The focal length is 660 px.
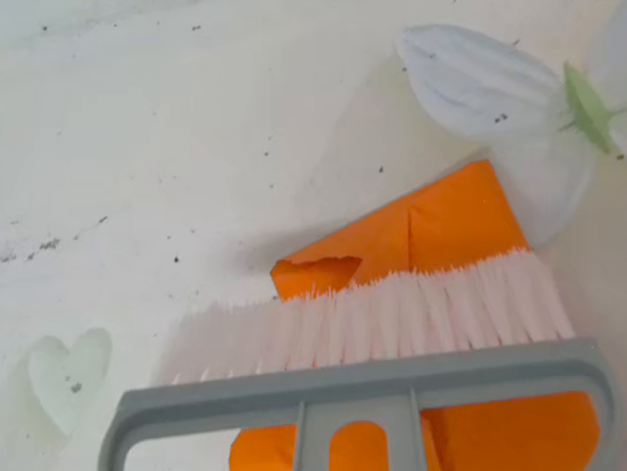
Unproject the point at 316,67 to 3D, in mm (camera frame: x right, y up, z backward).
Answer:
(2, 55, -234)

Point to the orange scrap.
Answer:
(507, 449)

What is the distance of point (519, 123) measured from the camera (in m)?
0.201

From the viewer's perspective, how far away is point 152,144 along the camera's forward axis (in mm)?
249

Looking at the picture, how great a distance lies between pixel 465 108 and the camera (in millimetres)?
210

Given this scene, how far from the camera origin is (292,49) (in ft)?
0.788

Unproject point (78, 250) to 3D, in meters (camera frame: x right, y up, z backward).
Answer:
(-0.084, -0.006, -0.245)

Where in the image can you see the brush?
[360,378]

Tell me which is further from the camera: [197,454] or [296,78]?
[296,78]

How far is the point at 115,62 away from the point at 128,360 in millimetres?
114

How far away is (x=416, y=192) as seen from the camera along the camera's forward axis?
20.4cm

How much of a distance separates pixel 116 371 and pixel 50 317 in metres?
0.036

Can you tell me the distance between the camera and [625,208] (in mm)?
182

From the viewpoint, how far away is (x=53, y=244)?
25.0 cm

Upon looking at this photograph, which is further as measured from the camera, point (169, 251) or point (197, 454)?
point (169, 251)

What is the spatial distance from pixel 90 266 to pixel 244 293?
6.2 centimetres

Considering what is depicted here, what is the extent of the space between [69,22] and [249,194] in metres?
0.121

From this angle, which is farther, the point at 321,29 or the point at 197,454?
the point at 321,29

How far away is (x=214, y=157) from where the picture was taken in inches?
9.34
